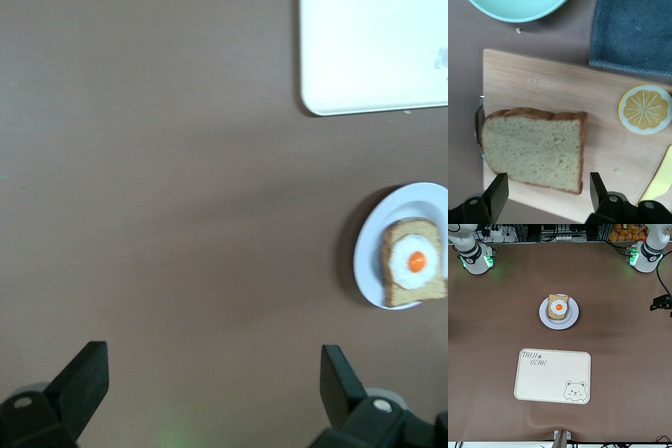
What's the camera depth reading for the surface at <444, 37> in centimeters? Digits only. -> 52.9
What's the camera depth reading for the plate @ <368, 271> in centimeters? Digits only. -> 57.6
What's the camera depth reading for the surface at <433, 221> in centimeters? Digits only. -> 59.4
What's the camera depth reading for the surface at <314, 371> in centimeters? Digits only. -> 63.6
What's the camera depth reading for the surface at <302, 354> in centimeters? Digits only. -> 61.7
What's the camera depth reading for the surface at <216, 14> in centimeters? Digits only. -> 44.0
how far is the plate @ <368, 271> from the surface at <302, 354> in real life
Answer in centimeters. Digits only. -> 18.2
